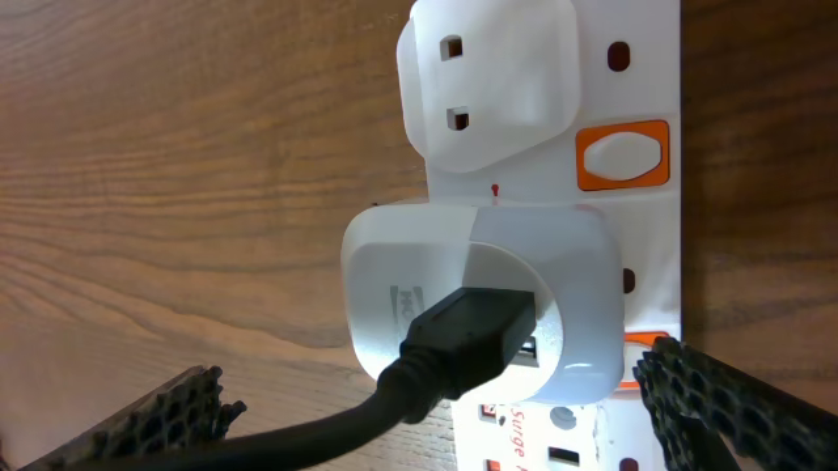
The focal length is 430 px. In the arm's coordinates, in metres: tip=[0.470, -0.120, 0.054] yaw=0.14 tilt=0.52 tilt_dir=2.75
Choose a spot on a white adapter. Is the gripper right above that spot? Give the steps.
White adapter: at (392, 283)
Where the gripper would land: (496, 301)
Offset right in the image ~ -0.010 m
Offset up in the image ~ 0.022 m
Image right, in the arm's axes = (cos(yaw), sin(yaw)) = (cos(0.14), sin(0.14)) = (0.990, 0.140)
Image up, in the arm's axes = (-sin(yaw), cos(yaw)) = (-0.140, 0.990)
Move = offset right * image right + offset up * image up = -0.010 * (0.990, 0.140) + 0.022 * (-0.140, 0.990) = (-0.013, 0.020) m
New position = tip + move = (0.470, -0.120) + (-0.013, 0.020) = (0.457, -0.100) m
Length of the move = sqrt((-0.013)**2 + 0.020**2) = 0.024 m
Lined up (within 0.02 m)? 0.024 >= 0.02, so no
